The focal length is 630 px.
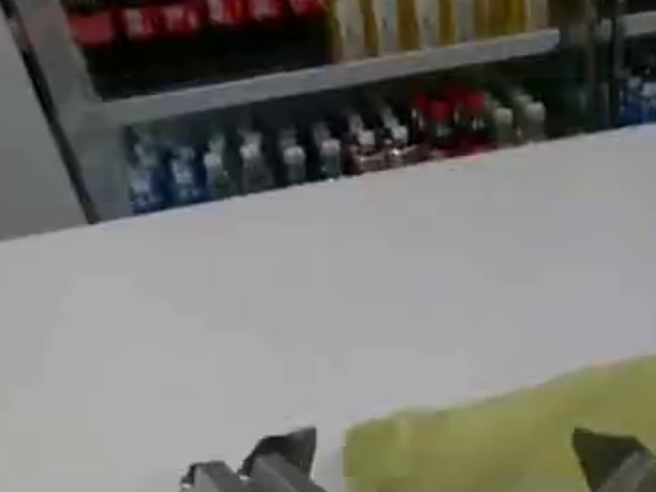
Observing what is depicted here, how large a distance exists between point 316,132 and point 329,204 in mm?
882

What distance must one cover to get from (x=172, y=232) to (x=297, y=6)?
0.78 m

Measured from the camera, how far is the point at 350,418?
0.926 feet

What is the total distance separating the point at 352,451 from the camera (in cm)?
26.2

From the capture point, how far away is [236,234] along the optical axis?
476mm

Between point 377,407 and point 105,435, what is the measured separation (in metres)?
0.13

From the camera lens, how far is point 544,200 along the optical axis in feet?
1.45

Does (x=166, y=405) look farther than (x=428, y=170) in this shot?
No

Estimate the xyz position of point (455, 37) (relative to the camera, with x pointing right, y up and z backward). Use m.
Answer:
(0.245, 0.397, -1.198)

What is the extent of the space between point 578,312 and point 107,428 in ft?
0.80

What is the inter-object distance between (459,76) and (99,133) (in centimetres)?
74.8

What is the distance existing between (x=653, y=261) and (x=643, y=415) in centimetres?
13.3

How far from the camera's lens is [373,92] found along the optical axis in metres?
1.42

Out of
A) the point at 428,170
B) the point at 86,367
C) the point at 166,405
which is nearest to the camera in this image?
the point at 166,405

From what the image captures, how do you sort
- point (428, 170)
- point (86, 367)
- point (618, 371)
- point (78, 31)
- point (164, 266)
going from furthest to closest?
1. point (78, 31)
2. point (428, 170)
3. point (164, 266)
4. point (86, 367)
5. point (618, 371)

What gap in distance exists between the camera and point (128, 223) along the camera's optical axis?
0.52 metres

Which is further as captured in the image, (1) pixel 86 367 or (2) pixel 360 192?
(2) pixel 360 192

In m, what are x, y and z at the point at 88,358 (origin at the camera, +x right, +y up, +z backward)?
(-0.132, -0.063, -0.367)

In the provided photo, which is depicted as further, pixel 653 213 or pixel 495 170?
pixel 495 170

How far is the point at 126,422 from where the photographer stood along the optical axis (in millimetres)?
310

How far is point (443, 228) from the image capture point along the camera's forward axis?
42.8 cm

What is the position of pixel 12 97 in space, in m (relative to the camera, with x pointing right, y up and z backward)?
(-0.790, 0.372, -1.728)

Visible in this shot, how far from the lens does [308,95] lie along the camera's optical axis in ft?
4.68
